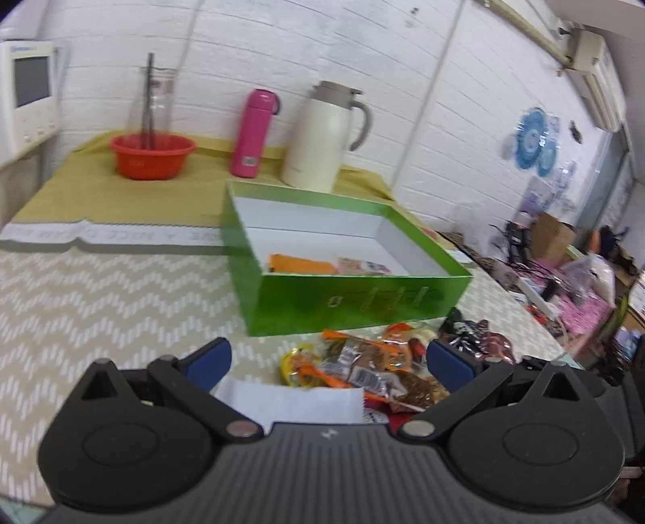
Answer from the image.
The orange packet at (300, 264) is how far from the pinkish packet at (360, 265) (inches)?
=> Straight line: 2.9 in.
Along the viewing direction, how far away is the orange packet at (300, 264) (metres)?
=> Maybe 0.336 m.
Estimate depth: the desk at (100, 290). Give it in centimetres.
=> Looks like 22.3 cm.
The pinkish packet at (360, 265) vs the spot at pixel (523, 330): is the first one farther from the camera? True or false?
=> False
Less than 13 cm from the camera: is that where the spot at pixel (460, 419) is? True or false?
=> True
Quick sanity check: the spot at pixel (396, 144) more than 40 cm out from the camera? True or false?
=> True
